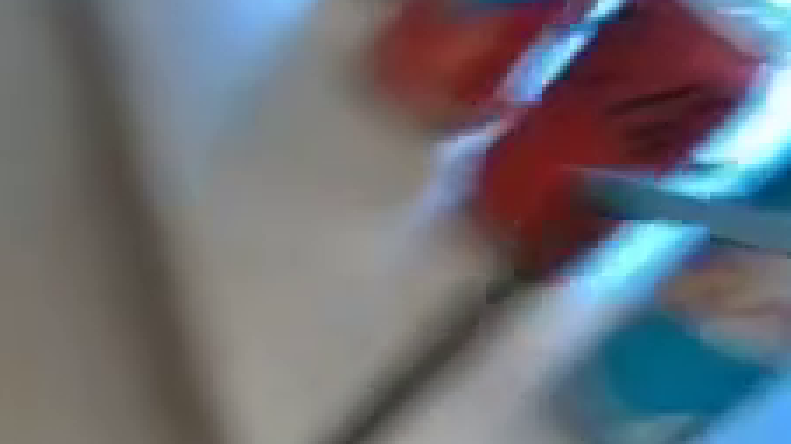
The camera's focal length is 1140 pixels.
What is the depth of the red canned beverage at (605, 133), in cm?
39.2
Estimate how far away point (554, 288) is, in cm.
44.6
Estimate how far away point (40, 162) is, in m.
0.420
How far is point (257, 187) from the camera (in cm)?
39.7
